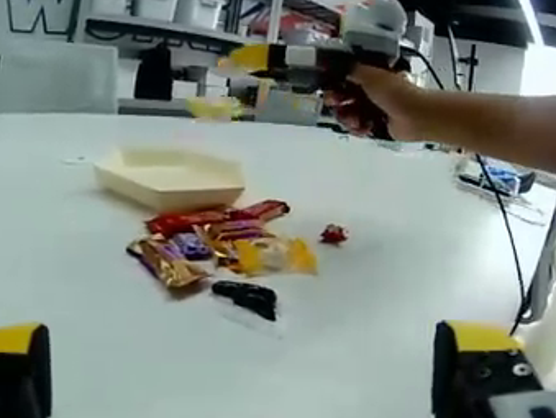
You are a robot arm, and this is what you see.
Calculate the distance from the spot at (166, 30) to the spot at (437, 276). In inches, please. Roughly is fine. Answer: My estimate is 92 inches.
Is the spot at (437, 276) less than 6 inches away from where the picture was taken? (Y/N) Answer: N
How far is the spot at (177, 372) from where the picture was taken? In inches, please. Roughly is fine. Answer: Close to 7 inches.
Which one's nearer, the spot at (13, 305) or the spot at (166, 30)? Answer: The spot at (13, 305), it seems.
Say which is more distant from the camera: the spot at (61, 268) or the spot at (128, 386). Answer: It would be the spot at (61, 268).
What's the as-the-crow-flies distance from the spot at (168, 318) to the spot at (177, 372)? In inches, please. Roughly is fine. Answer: It comes to 2 inches.
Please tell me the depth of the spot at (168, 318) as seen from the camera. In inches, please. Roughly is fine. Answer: The camera is 9 inches from the spot at (168, 318).
